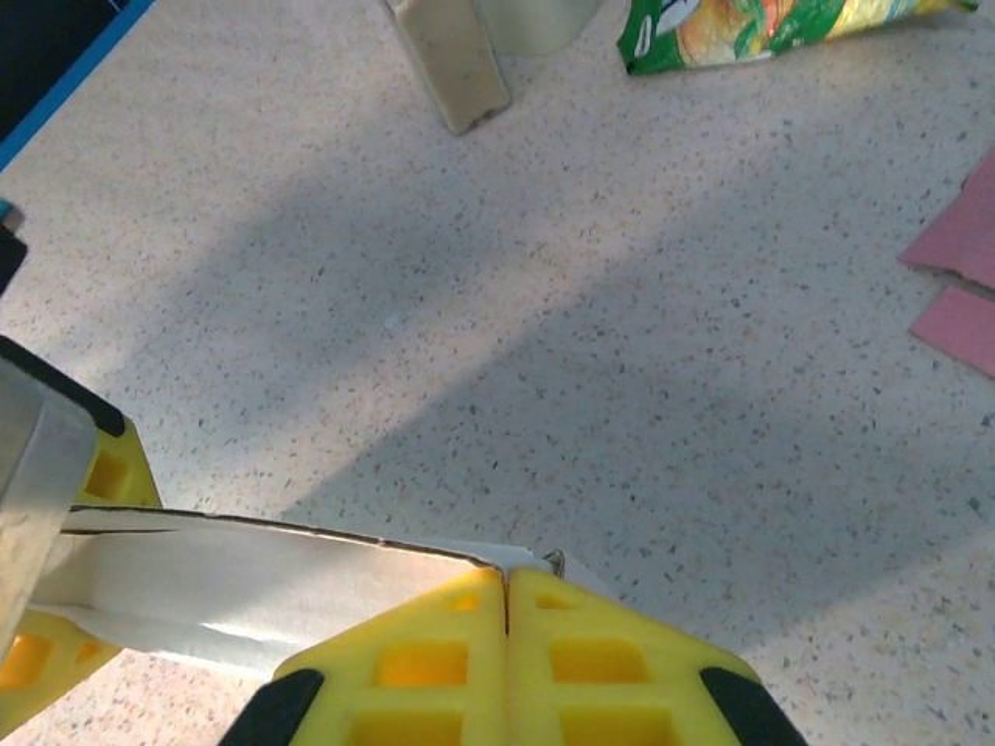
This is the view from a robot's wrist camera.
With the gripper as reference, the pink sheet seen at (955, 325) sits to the right.
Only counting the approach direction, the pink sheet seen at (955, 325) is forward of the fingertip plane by 6 inches.
